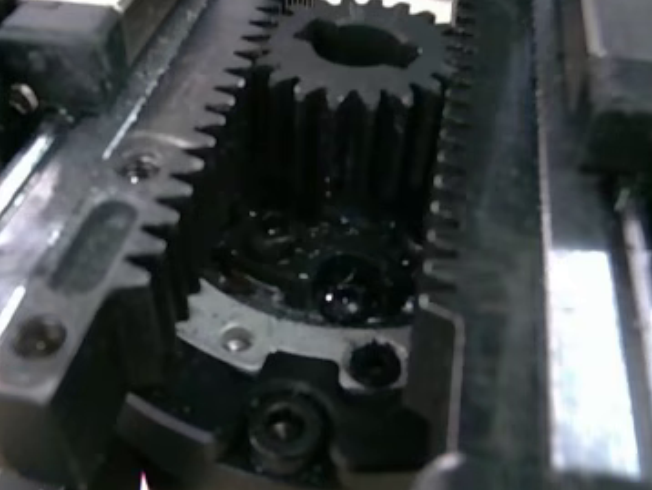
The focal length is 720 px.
### Is the spot at (590, 286) nearer than 4cm to the camera or not? Return a boolean.
False

### distance camera the spot at (283, 157)
A rough figure will do.
Approximately 7cm.

### Let me know the depth of the spot at (124, 489). A rough figure will do.
Approximately 8cm.

### is the spot at (357, 235) further away than 10cm from cam
Return a boolean.
False

